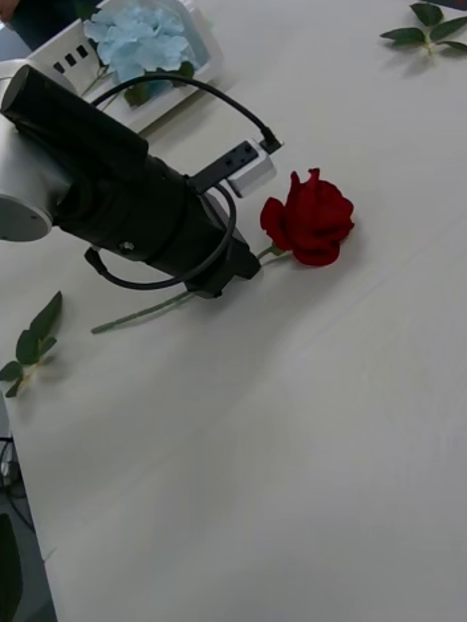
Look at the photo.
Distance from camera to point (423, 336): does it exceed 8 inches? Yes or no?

Yes

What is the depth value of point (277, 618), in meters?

Roughly 0.36 meters

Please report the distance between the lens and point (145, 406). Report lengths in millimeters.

Roughly 503 millimeters

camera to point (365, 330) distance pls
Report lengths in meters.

Roughly 0.45 meters

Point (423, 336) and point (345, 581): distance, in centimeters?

Roughly 19 centimeters

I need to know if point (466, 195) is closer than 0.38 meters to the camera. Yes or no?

No

